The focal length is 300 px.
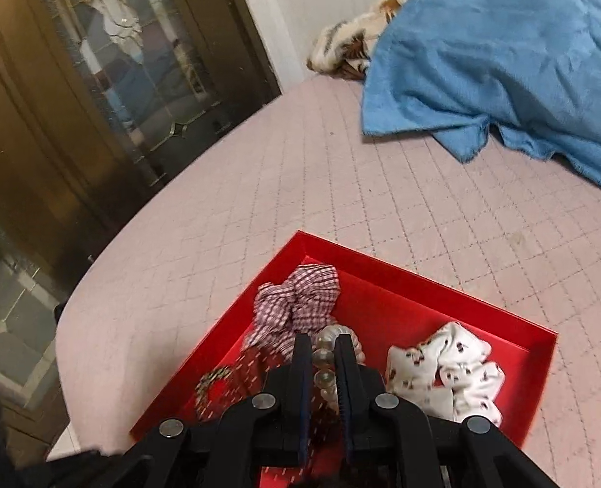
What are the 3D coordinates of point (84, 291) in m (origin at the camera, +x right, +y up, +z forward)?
(-0.378, -0.074, 0.417)

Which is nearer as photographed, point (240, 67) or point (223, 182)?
point (223, 182)

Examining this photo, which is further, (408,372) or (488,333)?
(488,333)

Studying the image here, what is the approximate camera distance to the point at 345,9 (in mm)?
686

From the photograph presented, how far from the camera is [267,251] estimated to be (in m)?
0.323

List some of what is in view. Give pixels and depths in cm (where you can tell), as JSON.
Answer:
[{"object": "tray", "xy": [533, 367], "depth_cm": 15.1}, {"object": "plaid scrunchie", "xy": [300, 303], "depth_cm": 22.4}, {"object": "glass door", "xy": [81, 75]}]

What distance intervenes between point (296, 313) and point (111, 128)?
2.646 feet

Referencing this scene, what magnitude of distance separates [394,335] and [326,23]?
0.961 m

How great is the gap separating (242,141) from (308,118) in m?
0.135

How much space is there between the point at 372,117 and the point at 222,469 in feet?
1.430

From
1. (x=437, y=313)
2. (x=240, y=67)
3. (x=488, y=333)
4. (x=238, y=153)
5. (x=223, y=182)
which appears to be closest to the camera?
(x=488, y=333)

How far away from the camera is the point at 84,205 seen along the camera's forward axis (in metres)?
0.684

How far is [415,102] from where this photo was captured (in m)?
0.404

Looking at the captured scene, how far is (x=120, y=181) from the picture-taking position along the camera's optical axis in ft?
2.476

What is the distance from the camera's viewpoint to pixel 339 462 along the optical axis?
156 mm

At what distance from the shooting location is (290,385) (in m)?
0.083

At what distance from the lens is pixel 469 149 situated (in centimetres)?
32.1

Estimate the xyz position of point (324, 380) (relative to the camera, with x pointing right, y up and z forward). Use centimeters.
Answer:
(1.0, -6.1, 12.3)
